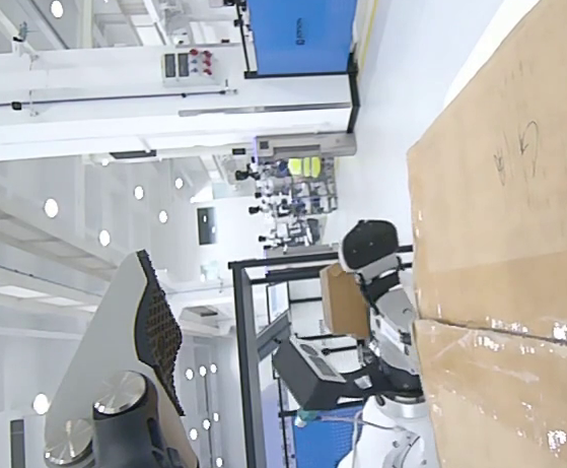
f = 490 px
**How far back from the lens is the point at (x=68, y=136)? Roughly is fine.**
Approx. 12 feet.

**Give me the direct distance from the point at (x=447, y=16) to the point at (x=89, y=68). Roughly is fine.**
Approx. 8 feet.

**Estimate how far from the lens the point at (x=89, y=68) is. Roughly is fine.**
Approx. 12 feet.

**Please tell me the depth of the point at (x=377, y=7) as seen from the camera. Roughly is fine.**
Approx. 12 feet.

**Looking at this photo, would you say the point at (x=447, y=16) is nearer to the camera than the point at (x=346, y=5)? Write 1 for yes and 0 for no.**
1

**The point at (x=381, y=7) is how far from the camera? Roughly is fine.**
Approx. 11 feet.

